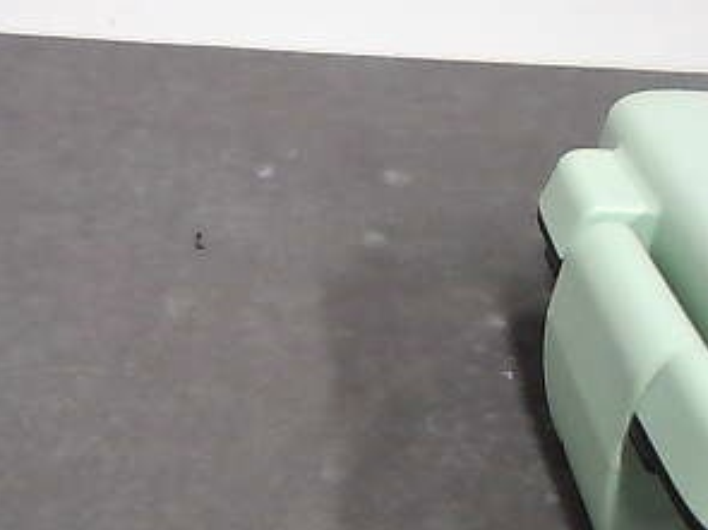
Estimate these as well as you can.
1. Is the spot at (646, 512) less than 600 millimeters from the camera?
yes
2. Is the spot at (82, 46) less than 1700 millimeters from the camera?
yes
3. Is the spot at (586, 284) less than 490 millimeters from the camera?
yes
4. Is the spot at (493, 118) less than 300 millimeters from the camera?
no
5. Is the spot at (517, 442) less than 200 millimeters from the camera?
no
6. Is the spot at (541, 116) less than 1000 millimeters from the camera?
yes
